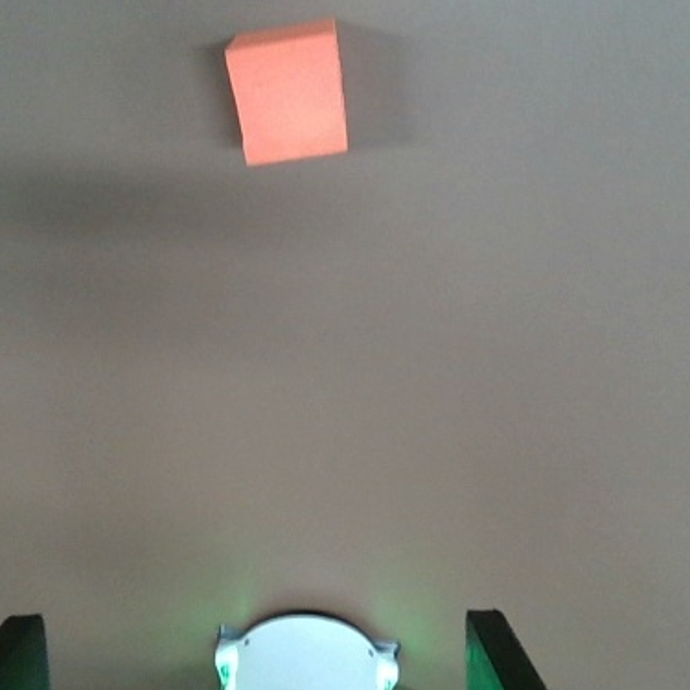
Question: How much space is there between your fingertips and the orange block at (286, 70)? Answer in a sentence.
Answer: Measured from the fingertips, the orange block at (286, 70) is 0.303 meters away.

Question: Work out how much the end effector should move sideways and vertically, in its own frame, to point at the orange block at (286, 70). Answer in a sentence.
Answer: In the tool frame, pointing the fingers straight at the orange block at (286, 70) calls for a shift of 0.003 meters right and 0.189 meters up.

